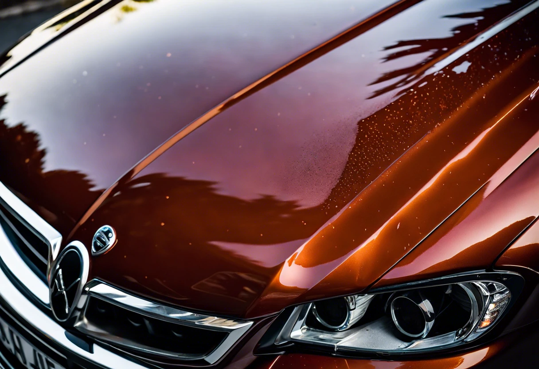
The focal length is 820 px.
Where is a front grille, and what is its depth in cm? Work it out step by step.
Pixel: (155, 328)
Edge pixels: (81, 312), (232, 344)
Span in pixels = sqrt((232 - 81)**2 + (344 - 312)**2) = 154 px
True span ~ 30.8 cm
Depth = focal length * true span / span in pixels = 820 * 30.8 / 154 = 164.0 cm
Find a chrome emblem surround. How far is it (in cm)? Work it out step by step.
Pixel: (68, 280)
Edge pixels: (58, 320), (78, 241)
Span in pixels = sqrt((78 - 58)**2 + (320 - 241)**2) = 81 px
True span ~ 16.7 cm
Depth = focal length * true span / span in pixels = 820 * 16.7 / 81 = 169.1 cm
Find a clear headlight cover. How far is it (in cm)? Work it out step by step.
Pixel: (405, 316)
Edge pixels: (276, 337), (517, 294)
Span in pixels = sqrt((517 - 276)**2 + (337 - 294)**2) = 245 px
True span ~ 46.7 cm
Depth = focal length * true span / span in pixels = 820 * 46.7 / 245 = 156.3 cm
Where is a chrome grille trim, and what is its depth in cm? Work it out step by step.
Pixel: (162, 315)
Edge pixels: (85, 294), (242, 334)
Span in pixels = sqrt((242 - 85)**2 + (334 - 294)**2) = 162 px
True span ~ 31.2 cm
Depth = focal length * true span / span in pixels = 820 * 31.2 / 162 = 157.9 cm
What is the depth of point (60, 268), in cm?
167.9
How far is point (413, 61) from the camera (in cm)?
184.1
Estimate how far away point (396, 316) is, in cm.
156.8
